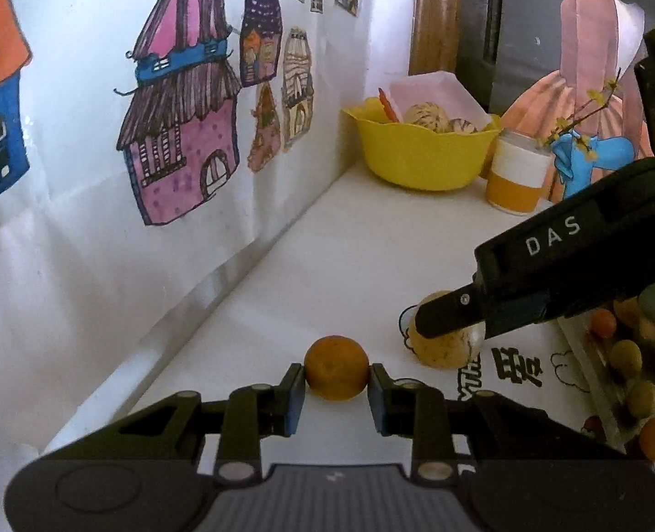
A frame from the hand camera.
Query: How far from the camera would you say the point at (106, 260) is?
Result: Roughly 0.116 metres from the viewpoint.
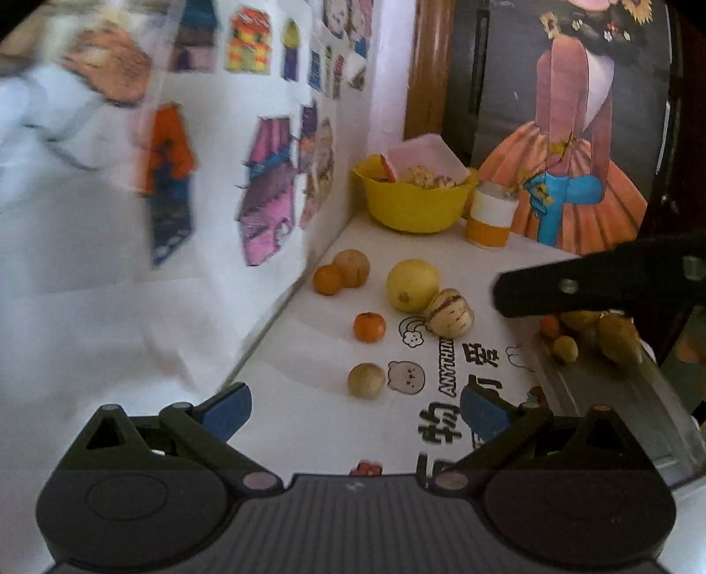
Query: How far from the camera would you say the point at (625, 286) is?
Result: Roughly 0.072 metres from the viewpoint.
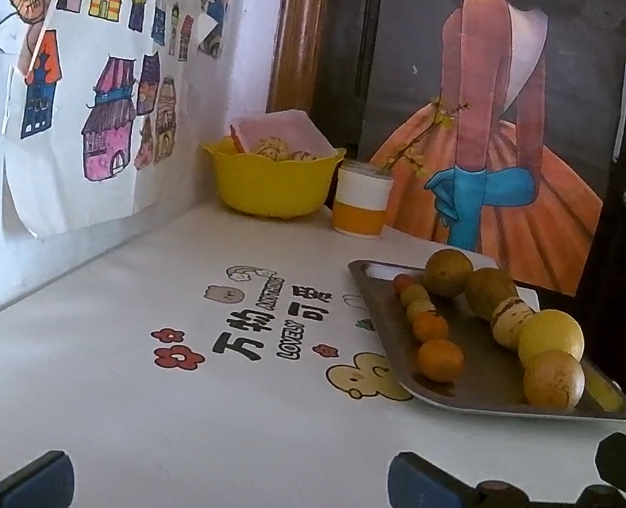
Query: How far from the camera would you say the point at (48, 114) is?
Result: Roughly 0.315 metres from the viewpoint.
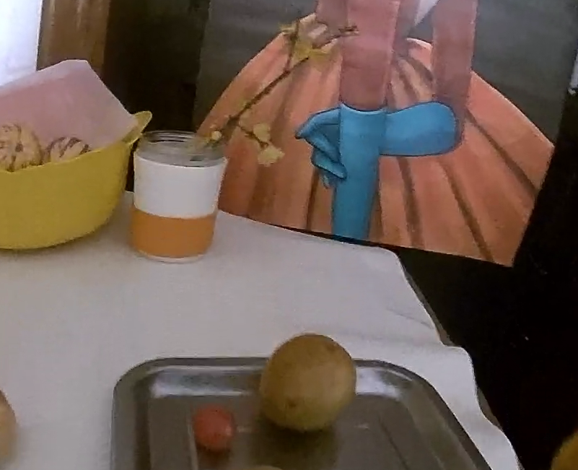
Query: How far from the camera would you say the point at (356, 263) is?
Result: Roughly 0.561 metres from the viewpoint.
